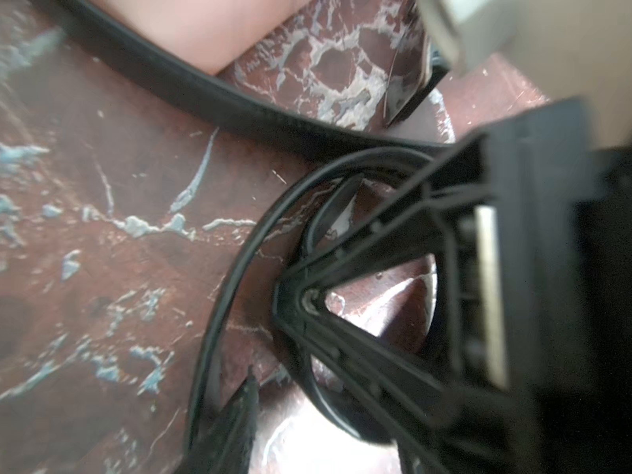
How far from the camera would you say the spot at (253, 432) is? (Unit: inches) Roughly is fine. 3 inches
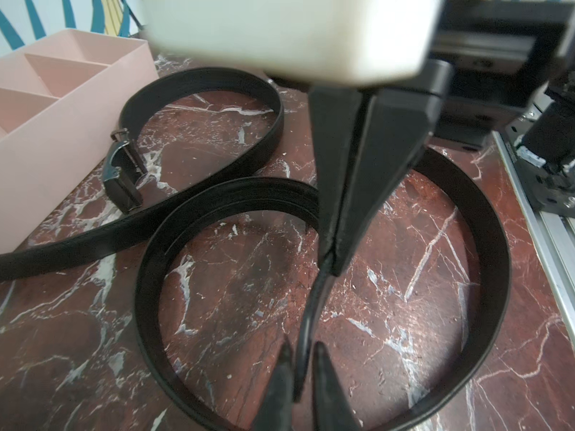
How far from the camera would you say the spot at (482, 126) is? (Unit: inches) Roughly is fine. 4 inches
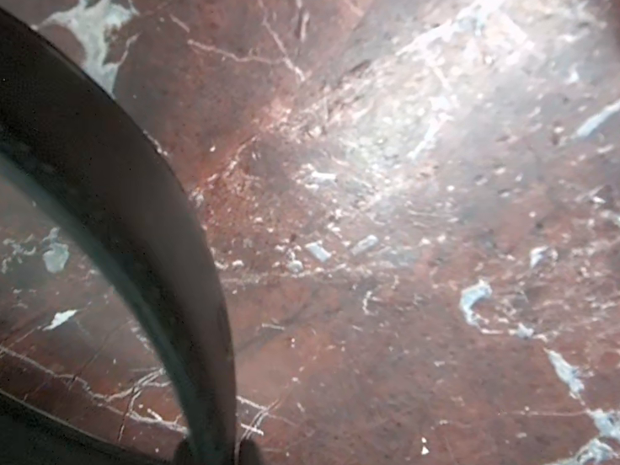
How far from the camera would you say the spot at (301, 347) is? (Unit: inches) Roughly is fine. 7 inches
